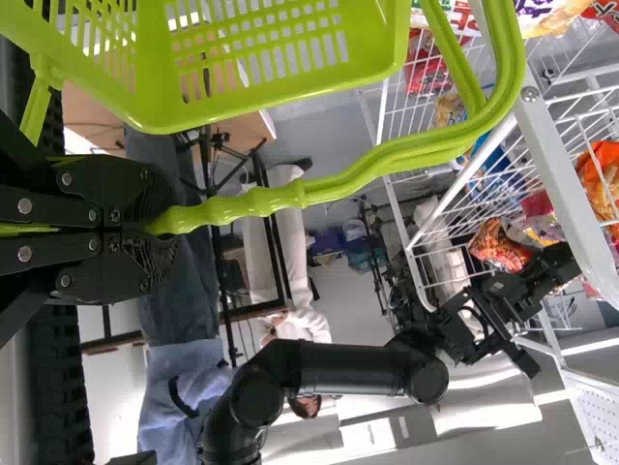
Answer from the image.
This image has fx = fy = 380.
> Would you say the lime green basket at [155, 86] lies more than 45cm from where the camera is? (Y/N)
N.
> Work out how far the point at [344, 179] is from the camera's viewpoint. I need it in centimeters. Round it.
It's about 18cm away.
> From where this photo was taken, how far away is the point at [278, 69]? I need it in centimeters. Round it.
The depth is 34cm.
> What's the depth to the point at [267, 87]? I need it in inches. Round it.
Looks like 13in.
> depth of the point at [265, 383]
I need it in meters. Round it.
Depth: 0.54m.
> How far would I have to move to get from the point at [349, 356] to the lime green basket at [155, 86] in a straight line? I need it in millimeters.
Close to 444mm.
